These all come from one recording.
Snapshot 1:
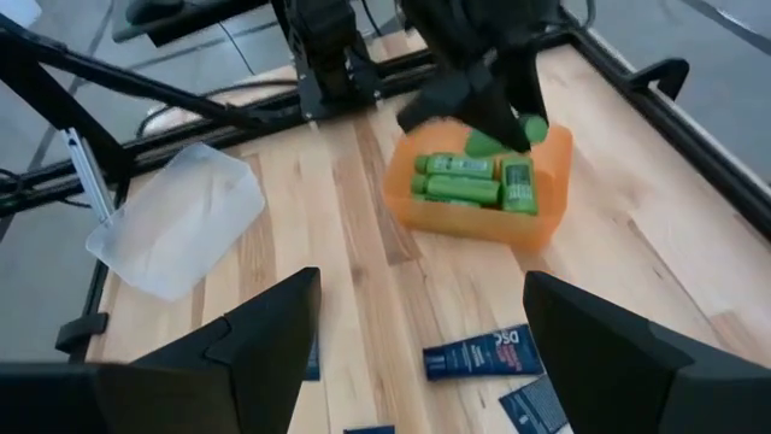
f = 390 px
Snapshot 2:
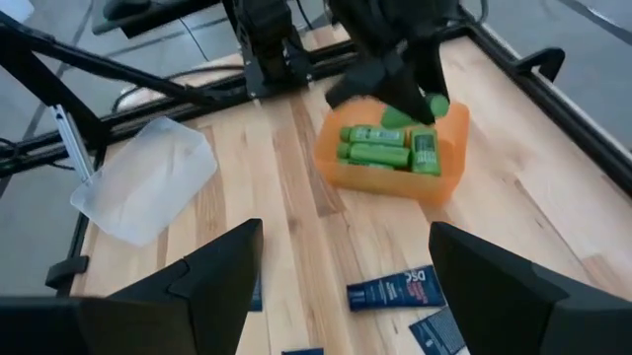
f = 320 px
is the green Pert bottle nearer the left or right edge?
right

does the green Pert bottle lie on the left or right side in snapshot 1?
right

